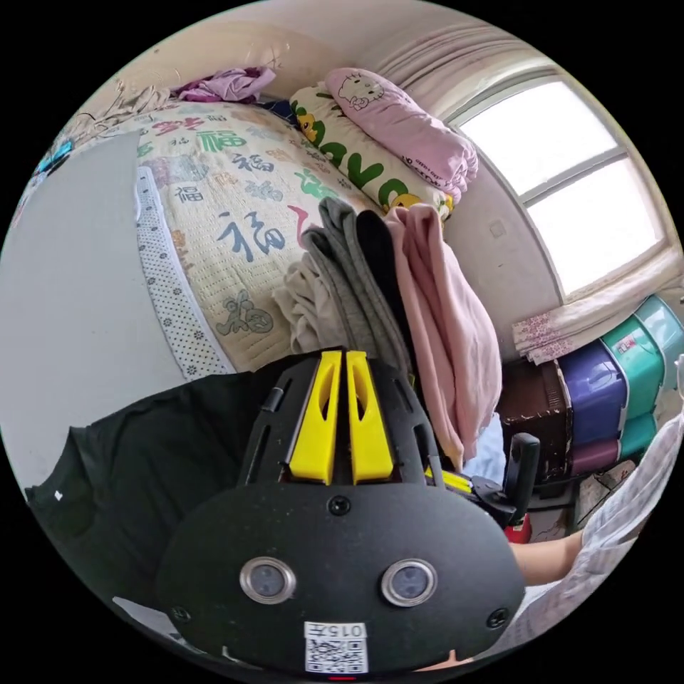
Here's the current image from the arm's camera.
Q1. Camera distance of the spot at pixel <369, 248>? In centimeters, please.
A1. Around 18.9cm.

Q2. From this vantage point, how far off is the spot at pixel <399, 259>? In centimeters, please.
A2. Around 18.9cm.

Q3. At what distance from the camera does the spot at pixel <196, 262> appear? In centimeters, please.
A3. Around 20.3cm.

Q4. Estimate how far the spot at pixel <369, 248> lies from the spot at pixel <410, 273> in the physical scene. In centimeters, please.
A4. Around 4.9cm.

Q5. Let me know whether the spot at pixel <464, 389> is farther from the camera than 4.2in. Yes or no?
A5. Yes.

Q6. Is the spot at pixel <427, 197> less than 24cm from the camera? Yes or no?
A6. No.

